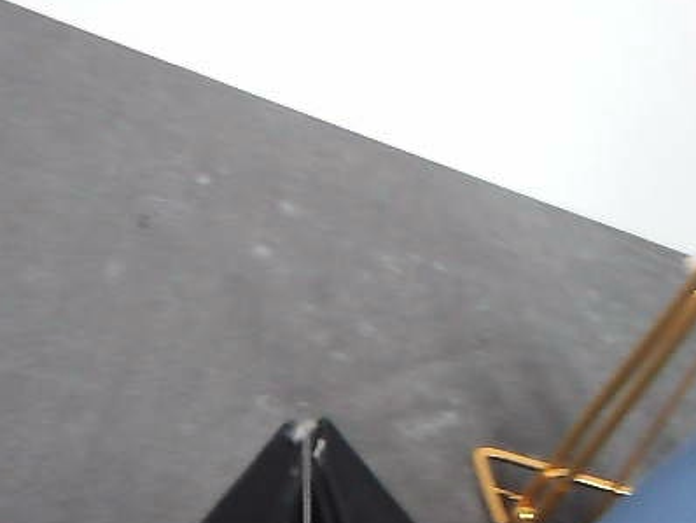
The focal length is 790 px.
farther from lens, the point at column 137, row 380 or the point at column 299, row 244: point at column 299, row 244
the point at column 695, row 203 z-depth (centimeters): 82.5
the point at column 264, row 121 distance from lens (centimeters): 69.7
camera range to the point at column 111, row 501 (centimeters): 30.8
